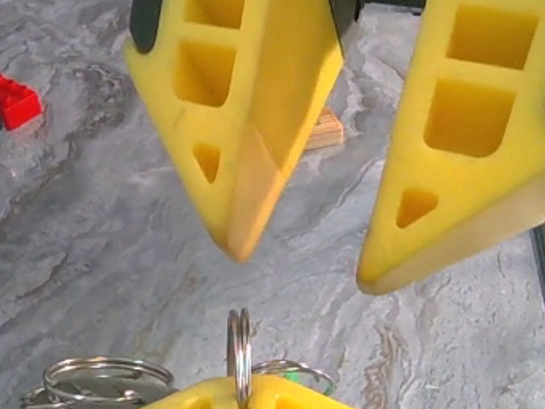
Okay, pixel <38, 137> versus pixel <289, 171>: which one's closer to the camera?
Answer: Pixel <289, 171>
Okay, pixel <509, 23> versus pixel <439, 360>: which one's closer to the camera?
Answer: Pixel <509, 23>
Okay, pixel <520, 183> versus pixel <100, 234>: which one's closer to the camera?
Answer: Pixel <520, 183>
Say the depth of pixel <364, 177>. Use cm.
Answer: 42.0 centimetres
Estimate the distance that separates pixel <509, 23> and pixel <520, 183>. Use cm.
Answer: 2.2 centimetres
What's the spatial distance between pixel <100, 234> and pixel <38, 137>? Use cm.
Answer: 12.5 centimetres
need distance pixel <439, 360> to pixel <289, 171>
Use cm.
Answer: 22.1 centimetres
